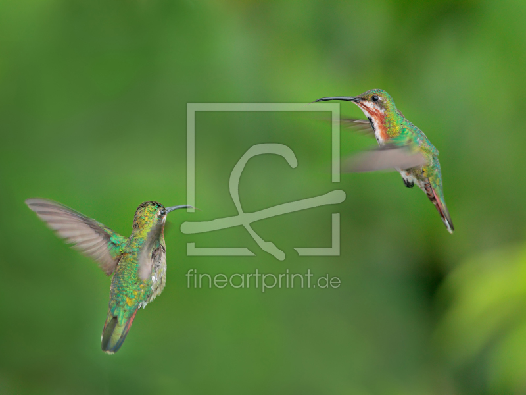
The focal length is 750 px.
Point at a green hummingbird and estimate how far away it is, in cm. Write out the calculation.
Pixel: (118, 259)
Edges: (47, 199), (146, 303)
Apparent span = √((146 - 47)² + (303 - 199)²) = 144 px
Real span ≈ 7.9 cm
Distance from the camera = focal length · real span / apparent span = 750 · 7.9 / 144 = 41.1 cm
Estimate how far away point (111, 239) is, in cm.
43.2
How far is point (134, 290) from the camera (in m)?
0.428
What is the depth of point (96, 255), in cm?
42.3
